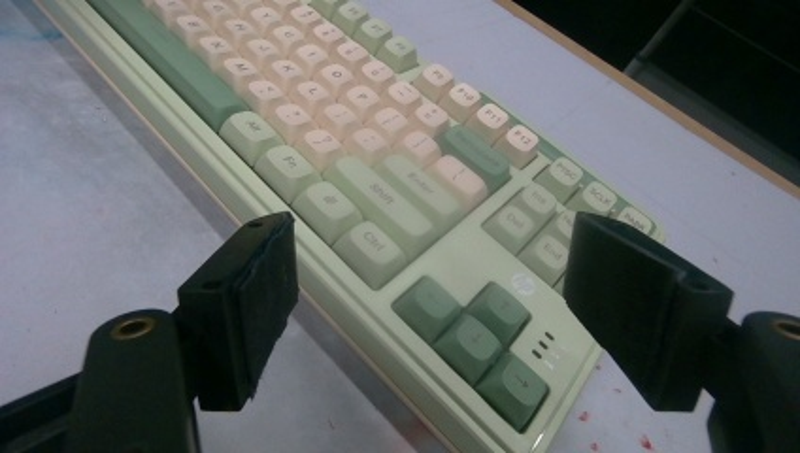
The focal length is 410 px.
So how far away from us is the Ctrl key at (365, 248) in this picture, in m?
about 0.145 metres

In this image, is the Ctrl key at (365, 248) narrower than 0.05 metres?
yep

